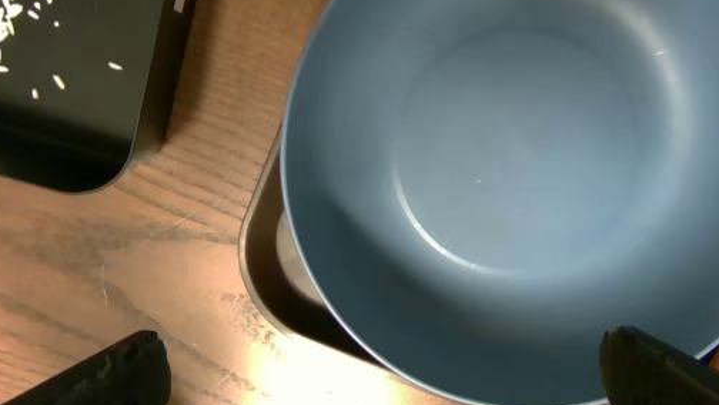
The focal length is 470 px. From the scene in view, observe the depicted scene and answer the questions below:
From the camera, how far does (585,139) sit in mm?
208

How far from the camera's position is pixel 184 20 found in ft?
0.658

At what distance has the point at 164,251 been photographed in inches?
9.14

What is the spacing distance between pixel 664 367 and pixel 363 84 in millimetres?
150

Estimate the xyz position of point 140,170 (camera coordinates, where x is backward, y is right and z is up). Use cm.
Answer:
(-22.4, -10.4, 1.5)

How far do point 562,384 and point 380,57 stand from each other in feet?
0.512

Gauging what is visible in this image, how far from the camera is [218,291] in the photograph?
236 millimetres

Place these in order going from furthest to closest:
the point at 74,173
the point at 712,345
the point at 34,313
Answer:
1. the point at 34,313
2. the point at 74,173
3. the point at 712,345

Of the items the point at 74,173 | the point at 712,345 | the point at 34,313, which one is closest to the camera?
the point at 712,345

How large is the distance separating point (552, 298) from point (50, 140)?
24.8 cm

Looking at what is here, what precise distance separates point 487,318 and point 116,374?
6.60 inches

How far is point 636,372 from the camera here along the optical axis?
0.079m

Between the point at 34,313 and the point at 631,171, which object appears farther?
the point at 34,313

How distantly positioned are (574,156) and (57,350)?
274 millimetres

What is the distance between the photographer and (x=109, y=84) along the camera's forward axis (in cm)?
21.4

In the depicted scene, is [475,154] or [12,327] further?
[12,327]

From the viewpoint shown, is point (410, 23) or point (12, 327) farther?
point (12, 327)

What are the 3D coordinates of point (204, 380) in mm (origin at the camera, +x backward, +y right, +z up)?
(-245, -80, -92)

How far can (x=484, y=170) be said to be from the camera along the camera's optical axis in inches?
8.38

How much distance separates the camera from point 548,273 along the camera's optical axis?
22.0 cm

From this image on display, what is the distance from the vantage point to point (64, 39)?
21.1 cm

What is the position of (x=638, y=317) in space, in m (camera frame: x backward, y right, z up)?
(-0.199, 0.124, -0.051)

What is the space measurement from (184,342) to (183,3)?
16.3 cm
